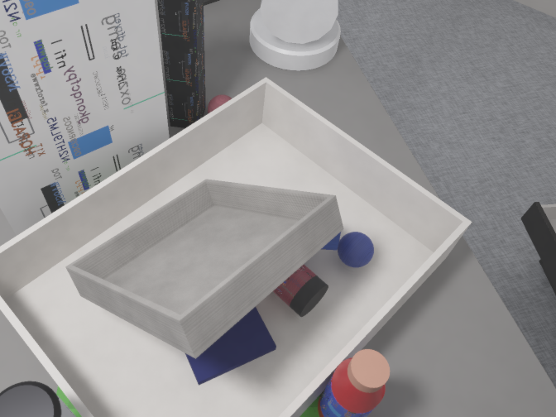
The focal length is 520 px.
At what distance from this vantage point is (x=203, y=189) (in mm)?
561

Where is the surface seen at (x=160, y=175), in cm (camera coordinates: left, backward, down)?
(13.9, -60.2, -3.8)

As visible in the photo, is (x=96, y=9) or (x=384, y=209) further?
(x=384, y=209)

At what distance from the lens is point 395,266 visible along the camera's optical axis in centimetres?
59.9

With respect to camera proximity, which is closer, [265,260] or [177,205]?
[265,260]

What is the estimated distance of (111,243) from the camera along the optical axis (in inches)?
19.19

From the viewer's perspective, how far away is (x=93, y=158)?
56.0 centimetres

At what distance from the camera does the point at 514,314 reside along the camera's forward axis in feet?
5.097

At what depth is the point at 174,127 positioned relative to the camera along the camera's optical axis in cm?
69.4

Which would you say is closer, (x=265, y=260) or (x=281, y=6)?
(x=265, y=260)

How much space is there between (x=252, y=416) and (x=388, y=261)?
0.231 meters

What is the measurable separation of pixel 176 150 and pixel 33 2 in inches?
9.15

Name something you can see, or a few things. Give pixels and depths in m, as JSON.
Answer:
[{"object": "ball", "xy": [355, 249], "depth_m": 0.563}, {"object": "bottle", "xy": [355, 385], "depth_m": 0.406}, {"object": "tray", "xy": [203, 256], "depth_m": 0.475}]

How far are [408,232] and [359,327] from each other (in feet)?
0.459

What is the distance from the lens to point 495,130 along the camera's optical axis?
1.997 metres

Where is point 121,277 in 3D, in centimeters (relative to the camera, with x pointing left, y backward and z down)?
(14.8, -48.1, 6.5)

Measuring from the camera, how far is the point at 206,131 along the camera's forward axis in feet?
2.028

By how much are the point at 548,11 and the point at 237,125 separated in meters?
2.351
